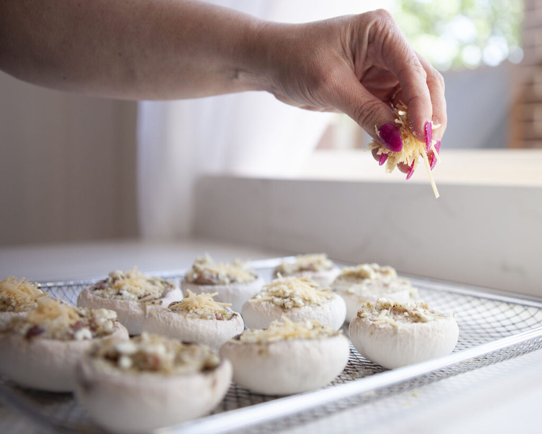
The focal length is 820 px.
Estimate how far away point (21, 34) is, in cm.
47.1
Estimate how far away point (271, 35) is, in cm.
45.1
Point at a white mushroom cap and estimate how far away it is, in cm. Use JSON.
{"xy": [287, 364], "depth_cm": 33.7}
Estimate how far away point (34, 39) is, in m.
0.474
